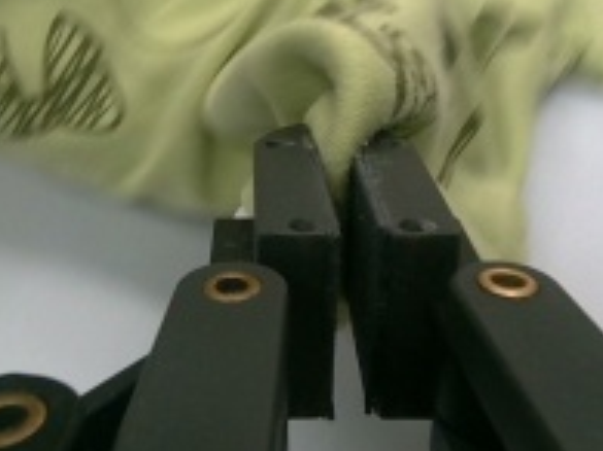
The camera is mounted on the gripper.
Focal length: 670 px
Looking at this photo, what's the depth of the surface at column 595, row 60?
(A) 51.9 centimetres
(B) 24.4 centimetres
B
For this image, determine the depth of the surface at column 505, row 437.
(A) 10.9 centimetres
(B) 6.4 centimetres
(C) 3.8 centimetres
B
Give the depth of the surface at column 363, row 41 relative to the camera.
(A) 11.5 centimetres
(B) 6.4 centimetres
A
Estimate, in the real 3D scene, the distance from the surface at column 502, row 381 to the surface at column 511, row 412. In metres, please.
0.003 metres
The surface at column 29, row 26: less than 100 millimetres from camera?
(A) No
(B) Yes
A
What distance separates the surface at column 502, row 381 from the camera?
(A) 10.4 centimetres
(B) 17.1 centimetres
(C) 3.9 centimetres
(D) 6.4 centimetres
D
